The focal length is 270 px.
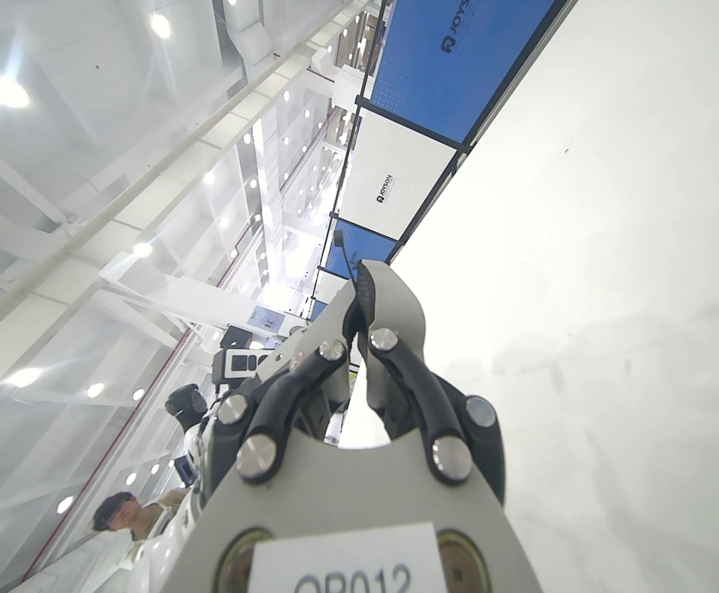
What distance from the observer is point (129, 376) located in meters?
7.428

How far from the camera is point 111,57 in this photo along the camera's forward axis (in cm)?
481.0

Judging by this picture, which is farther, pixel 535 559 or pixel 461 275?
pixel 461 275

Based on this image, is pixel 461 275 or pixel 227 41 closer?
pixel 461 275

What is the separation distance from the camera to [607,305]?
13.1 centimetres

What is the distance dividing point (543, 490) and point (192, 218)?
8.447 m

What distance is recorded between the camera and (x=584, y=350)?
0.442ft

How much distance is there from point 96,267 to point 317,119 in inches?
307.57

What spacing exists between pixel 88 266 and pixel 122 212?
4.519ft

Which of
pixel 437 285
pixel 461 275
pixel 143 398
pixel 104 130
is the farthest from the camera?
pixel 143 398

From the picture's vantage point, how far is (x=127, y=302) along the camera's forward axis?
651.4 cm

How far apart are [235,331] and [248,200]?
5.062 meters

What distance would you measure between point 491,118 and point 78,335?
8612 mm

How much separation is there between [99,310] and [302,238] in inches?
217.42

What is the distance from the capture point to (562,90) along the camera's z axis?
8.93 inches

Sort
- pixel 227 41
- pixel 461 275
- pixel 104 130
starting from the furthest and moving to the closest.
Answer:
pixel 227 41, pixel 104 130, pixel 461 275

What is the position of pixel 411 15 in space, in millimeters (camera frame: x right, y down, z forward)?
(356, -1887, 1572)

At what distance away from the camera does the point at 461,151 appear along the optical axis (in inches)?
87.06

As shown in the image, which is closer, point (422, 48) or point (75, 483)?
point (422, 48)

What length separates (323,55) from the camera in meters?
8.229

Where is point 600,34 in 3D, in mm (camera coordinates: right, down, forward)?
(211, -229, 200)

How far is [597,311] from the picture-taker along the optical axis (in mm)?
135

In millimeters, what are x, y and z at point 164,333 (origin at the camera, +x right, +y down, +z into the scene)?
(-5856, 1080, 7787)
